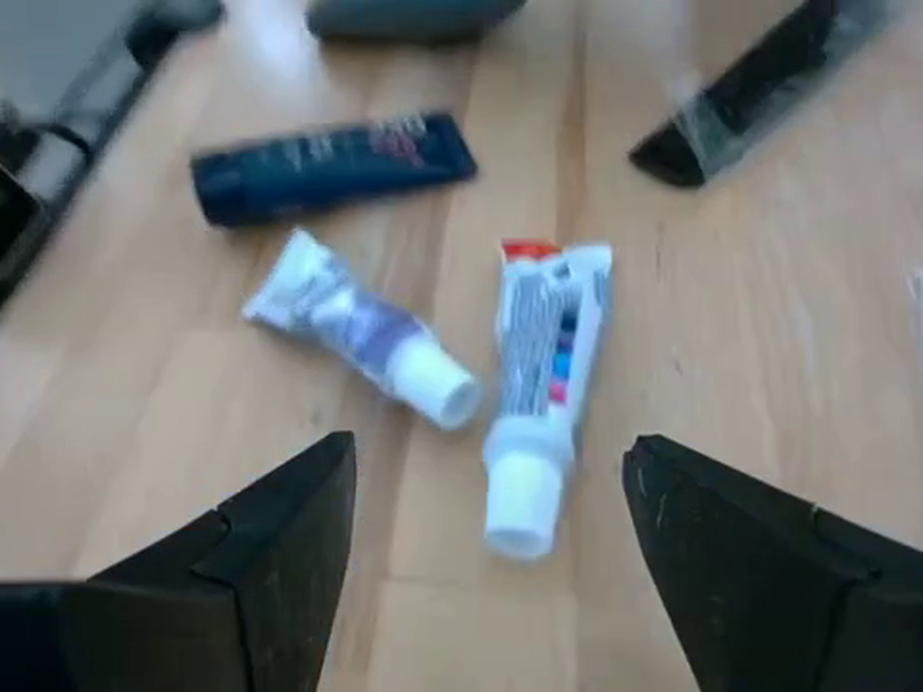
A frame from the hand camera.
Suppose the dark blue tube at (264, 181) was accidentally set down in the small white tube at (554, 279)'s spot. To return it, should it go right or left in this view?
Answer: left
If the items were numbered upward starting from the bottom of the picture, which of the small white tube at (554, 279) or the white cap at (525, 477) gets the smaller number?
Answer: the white cap
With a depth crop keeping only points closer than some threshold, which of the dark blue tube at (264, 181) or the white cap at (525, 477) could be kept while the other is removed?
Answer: the white cap
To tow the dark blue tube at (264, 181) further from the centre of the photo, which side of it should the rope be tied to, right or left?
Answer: left
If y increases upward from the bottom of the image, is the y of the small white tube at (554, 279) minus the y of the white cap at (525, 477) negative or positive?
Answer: positive
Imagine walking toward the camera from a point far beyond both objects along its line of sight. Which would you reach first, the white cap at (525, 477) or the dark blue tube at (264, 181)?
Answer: the dark blue tube
